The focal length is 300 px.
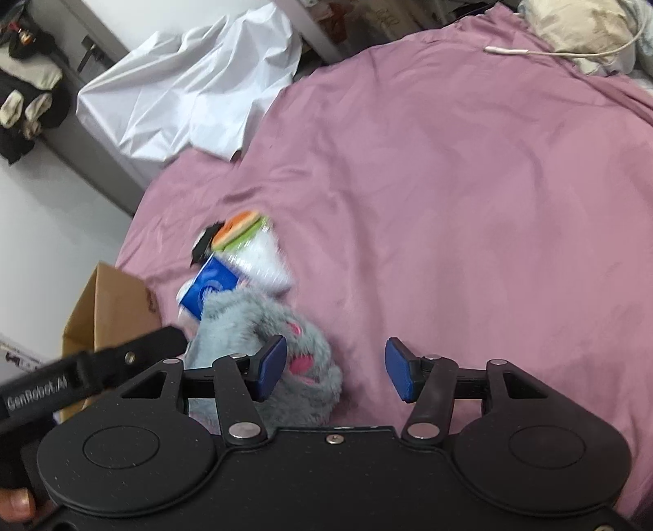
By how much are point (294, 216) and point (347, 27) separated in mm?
635

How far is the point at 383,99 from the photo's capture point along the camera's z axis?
313mm

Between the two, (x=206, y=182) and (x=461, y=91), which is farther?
(x=206, y=182)

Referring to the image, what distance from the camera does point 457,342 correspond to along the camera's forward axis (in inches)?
6.26

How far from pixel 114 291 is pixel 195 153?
35.1 centimetres

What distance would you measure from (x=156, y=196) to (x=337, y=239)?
0.501 m

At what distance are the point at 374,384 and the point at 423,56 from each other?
41.3 centimetres

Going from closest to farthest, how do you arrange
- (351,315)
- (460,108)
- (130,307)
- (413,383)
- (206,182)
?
(413,383)
(351,315)
(460,108)
(130,307)
(206,182)

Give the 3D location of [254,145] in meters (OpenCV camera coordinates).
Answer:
(-0.115, -0.176, 0.399)

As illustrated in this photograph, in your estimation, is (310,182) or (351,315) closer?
(351,315)

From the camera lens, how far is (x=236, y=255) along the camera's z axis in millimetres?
260

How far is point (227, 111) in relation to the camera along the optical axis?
557 mm

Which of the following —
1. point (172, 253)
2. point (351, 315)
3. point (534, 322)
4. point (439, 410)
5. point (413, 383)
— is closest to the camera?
point (439, 410)

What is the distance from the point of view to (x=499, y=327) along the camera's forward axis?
151 mm

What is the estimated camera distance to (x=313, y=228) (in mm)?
258

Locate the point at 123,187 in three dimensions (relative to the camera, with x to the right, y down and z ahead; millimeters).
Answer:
(-1094, -423, 1255)

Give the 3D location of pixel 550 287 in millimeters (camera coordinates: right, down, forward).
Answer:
(125, 11, 145)

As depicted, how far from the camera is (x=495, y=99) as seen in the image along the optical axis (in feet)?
0.800

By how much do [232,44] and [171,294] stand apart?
0.588 m

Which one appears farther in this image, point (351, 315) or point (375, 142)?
point (375, 142)

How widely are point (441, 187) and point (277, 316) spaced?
6.16 inches

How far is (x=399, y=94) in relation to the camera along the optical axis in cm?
30.7

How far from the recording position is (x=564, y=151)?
0.577 ft
